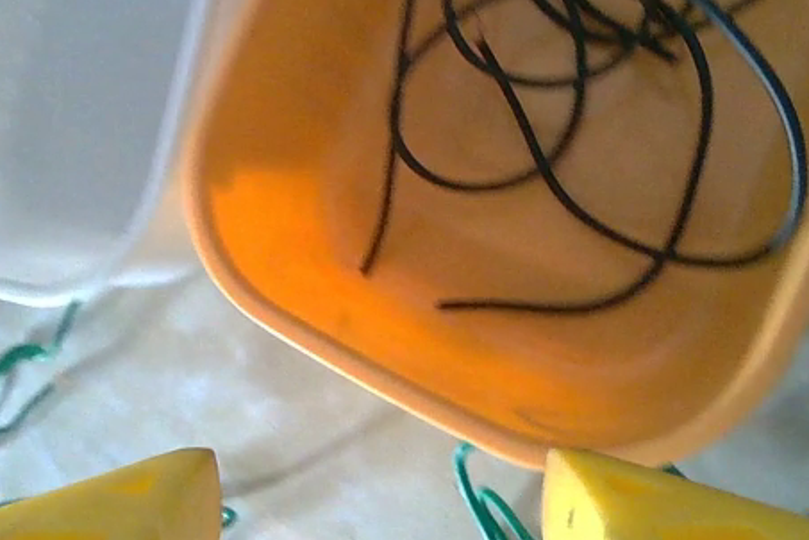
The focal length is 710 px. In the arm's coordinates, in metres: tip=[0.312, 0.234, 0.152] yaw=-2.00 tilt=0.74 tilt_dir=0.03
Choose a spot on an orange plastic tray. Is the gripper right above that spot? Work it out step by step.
Orange plastic tray: pixel (340, 249)
Where the gripper would land: (503, 431)
Offset right in the picture ≈ -0.068 m
Offset up in the picture ≈ 0.055 m
Picture right, in the arm's axes = (cos(yaw), sin(yaw)) = (cos(-2.00), sin(-2.00)) = (-0.416, -0.909)
Picture up, in the arm's axes = (-sin(yaw), cos(yaw)) = (0.909, -0.416)
Move = offset right × picture right + offset up × picture up = -0.068 × (-0.416, -0.909) + 0.055 × (0.909, -0.416) = (0.078, 0.039) m
Target = tip + move = (0.312, 0.234) + (0.078, 0.039) = (0.390, 0.273) m
Distance to move = √(0.078² + 0.039²) = 0.087 m
Lined up (within 0.02 m)? 0.087 ≥ 0.02, so no
